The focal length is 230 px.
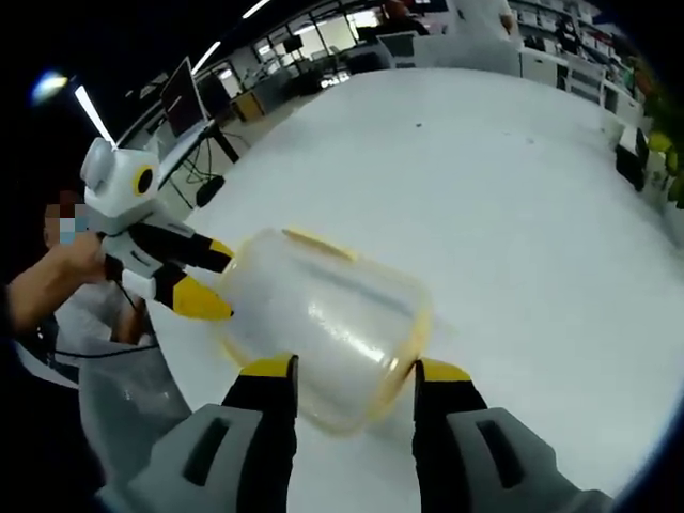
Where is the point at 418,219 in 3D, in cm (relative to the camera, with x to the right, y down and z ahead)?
(7.5, -4.5, 24.1)

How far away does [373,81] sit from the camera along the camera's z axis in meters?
0.631

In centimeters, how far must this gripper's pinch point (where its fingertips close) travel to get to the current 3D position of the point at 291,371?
5.4

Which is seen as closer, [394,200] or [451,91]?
[394,200]

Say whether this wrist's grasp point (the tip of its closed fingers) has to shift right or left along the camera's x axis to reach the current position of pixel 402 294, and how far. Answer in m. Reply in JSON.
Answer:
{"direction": "right", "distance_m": 0.036}

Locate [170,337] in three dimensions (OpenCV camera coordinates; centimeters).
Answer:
(-30.8, 13.2, 27.9)

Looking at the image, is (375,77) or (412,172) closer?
(412,172)

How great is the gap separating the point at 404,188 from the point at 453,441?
27.3 centimetres

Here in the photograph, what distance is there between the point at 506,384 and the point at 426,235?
16.4 centimetres

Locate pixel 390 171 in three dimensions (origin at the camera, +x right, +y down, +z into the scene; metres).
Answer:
(0.057, -0.126, 0.300)

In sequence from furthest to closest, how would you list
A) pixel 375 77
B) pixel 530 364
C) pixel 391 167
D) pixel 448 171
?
pixel 375 77
pixel 391 167
pixel 448 171
pixel 530 364

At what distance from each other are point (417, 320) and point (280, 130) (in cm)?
65.1

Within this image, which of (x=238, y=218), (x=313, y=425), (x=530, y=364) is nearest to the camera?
(x=530, y=364)

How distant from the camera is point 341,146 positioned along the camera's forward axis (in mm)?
385

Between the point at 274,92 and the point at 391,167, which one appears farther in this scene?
the point at 274,92

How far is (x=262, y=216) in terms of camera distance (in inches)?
13.51

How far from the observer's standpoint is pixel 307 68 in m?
3.421

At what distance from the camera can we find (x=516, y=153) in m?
0.246

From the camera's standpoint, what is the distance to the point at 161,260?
0.175 m

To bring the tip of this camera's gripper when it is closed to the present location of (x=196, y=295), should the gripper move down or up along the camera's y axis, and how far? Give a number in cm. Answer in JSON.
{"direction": "up", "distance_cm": 2.9}

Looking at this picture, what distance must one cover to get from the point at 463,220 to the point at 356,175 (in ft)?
0.559

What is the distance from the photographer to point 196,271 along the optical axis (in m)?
0.337

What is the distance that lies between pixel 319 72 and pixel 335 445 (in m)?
5.286

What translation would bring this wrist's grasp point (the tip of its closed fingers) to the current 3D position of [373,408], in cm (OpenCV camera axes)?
(0.7, 6.5, 2.6)

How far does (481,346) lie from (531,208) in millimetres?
172

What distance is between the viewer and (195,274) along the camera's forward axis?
335mm

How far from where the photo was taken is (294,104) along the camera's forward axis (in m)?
3.445
